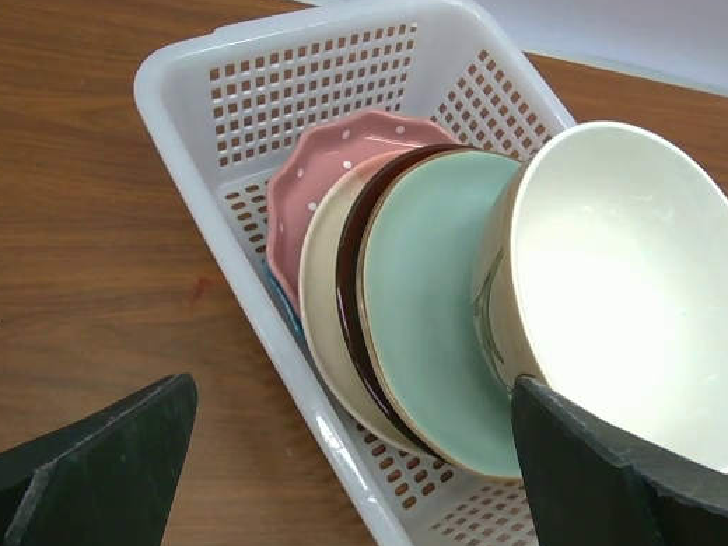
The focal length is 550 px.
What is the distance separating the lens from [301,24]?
0.35 m

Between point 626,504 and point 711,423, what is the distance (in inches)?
9.92

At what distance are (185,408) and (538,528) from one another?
91 mm

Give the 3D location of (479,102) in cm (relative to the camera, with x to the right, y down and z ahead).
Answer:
(9.0, -13.3, 43.0)

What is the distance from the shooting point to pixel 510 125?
413 mm

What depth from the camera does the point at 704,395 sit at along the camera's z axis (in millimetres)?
295

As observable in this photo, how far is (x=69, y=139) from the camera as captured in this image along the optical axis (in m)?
0.40

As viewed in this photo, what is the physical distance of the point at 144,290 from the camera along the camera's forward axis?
0.36 metres

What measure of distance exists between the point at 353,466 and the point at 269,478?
11.1 cm

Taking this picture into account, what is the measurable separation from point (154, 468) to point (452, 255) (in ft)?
0.76

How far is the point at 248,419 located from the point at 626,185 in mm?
268

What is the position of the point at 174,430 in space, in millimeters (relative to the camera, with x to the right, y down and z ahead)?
(-46, 38, 132)

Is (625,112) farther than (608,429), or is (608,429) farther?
(625,112)

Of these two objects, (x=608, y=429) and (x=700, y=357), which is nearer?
(x=608, y=429)

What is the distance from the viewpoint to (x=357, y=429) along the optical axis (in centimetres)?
35.1

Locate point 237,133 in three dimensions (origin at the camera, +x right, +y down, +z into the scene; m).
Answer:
(-0.087, -0.095, 0.382)

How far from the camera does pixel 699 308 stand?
317 mm

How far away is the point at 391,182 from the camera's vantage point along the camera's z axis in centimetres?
30.7

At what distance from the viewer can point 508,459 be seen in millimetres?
285

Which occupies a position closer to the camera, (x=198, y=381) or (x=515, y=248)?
(x=515, y=248)

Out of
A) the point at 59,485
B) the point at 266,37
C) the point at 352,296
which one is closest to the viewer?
the point at 59,485

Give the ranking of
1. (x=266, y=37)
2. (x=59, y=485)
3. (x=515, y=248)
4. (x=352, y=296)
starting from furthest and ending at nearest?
(x=266, y=37)
(x=352, y=296)
(x=515, y=248)
(x=59, y=485)

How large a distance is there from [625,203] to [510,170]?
72mm
